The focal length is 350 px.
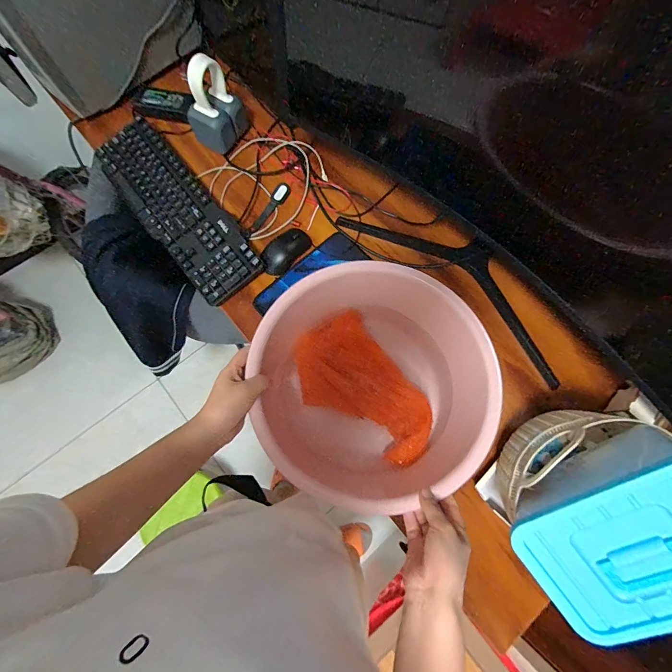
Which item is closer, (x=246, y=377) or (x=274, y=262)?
(x=246, y=377)

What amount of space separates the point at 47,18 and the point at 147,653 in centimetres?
98.1

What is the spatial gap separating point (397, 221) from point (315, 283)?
31.0 centimetres

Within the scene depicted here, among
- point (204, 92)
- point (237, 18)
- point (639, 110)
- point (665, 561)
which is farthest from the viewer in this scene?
point (237, 18)

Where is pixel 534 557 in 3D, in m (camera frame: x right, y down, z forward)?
(0.231, 0.258, 0.411)

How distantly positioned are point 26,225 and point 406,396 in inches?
53.20

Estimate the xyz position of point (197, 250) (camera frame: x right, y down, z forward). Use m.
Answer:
(-0.270, -0.165, 0.684)

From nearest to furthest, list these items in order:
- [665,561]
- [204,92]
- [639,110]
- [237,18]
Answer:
1. [665,561]
2. [639,110]
3. [204,92]
4. [237,18]

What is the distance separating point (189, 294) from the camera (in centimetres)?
78.4

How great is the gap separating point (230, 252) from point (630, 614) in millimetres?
753

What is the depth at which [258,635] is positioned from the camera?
220 mm

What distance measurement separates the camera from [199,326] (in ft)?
2.79

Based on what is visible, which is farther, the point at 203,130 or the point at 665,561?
the point at 203,130

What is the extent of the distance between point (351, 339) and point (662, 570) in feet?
1.46

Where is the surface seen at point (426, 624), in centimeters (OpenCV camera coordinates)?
(8.4, 26.8, 32.8)

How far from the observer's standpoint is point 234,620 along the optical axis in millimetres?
221

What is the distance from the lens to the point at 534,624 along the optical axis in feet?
1.73

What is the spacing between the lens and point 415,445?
0.56 metres

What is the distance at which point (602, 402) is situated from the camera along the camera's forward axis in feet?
2.10

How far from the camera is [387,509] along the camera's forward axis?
43.8cm

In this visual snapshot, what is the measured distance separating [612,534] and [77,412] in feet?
7.29

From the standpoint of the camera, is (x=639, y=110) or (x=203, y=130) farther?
(x=203, y=130)

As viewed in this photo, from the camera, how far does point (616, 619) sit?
0.39 meters
